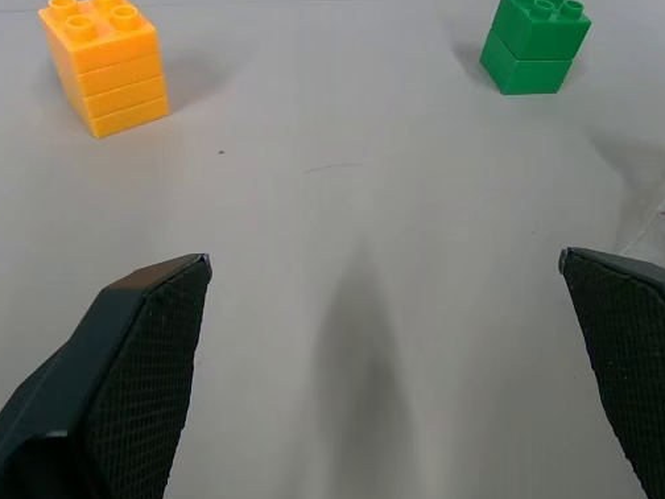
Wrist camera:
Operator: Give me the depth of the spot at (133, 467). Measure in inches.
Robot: 2.6 in
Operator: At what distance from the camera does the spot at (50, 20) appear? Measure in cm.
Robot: 19.7 cm
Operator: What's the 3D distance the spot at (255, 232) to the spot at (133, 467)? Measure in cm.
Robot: 12.9 cm
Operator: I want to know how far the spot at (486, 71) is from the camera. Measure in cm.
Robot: 28.0 cm
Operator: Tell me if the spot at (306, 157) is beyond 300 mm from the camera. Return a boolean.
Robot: false
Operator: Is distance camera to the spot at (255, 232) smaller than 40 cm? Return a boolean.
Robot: true
